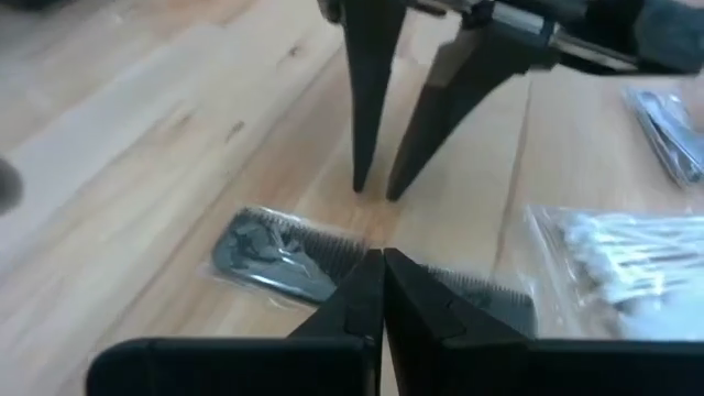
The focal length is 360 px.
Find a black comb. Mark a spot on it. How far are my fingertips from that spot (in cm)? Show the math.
Where the fingertips would meet: at (387, 263), depth ≈ 11.0 cm
Black comb: at (275, 252), depth ≈ 14.7 cm
Forward = object depth − fingertip depth = 14.7 − 11.0 = 3.7 cm
Right of the fingertips ≈ -4.3 cm
Down from the fingertips ≈ 0.2 cm
Distance = √(forward² + right² + down²) = √(3.7² + (-4.3)² + 0.2²) = 5.7 cm
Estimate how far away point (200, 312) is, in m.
0.131
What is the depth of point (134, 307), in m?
0.130
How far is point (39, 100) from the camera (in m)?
0.184
